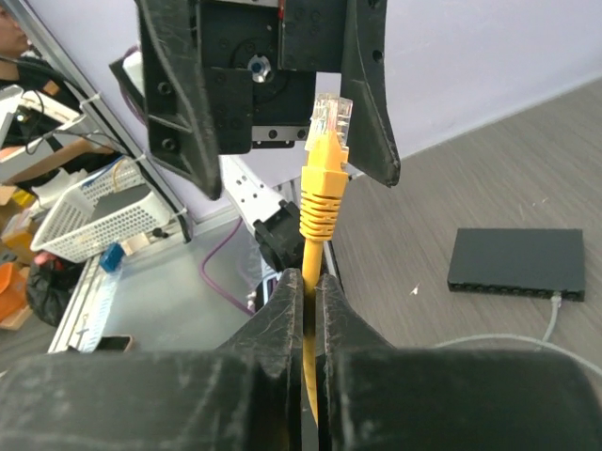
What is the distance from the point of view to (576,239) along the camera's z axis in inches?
19.60

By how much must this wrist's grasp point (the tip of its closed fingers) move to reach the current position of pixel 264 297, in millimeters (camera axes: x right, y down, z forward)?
(-64, 100, 531)

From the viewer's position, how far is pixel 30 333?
2.282 metres

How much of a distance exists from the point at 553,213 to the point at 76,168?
1287mm

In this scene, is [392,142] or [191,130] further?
[392,142]

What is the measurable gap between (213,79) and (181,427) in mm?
227

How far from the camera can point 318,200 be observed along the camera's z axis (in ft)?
0.389

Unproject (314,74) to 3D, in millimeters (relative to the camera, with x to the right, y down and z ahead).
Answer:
(9, -97, 262)

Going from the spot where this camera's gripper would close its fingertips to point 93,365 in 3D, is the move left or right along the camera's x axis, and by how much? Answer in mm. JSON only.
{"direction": "left", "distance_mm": 22}

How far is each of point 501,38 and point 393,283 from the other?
535mm

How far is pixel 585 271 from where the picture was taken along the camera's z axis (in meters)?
0.487

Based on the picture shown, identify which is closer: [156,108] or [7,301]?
[156,108]

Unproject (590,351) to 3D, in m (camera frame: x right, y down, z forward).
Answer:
(0.314, 0.137, 0.421)

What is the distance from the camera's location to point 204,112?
18.8 centimetres

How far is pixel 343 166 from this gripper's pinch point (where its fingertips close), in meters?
0.048

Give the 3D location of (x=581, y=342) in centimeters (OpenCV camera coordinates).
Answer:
(31.2, 13.0, 43.1)

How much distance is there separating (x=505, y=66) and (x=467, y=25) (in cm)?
12.5

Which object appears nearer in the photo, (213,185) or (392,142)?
(213,185)

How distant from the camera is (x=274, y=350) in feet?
0.251

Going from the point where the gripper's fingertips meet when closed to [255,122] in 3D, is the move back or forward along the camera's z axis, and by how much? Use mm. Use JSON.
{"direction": "forward", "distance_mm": 110}

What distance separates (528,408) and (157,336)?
2.485 ft

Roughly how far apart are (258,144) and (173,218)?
0.713 m

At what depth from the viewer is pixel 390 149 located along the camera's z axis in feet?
0.696

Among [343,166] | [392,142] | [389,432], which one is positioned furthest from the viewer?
[392,142]

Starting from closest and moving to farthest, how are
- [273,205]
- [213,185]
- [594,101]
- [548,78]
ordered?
[213,185], [273,205], [594,101], [548,78]

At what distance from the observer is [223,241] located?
33.12 inches

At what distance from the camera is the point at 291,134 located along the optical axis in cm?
26.9
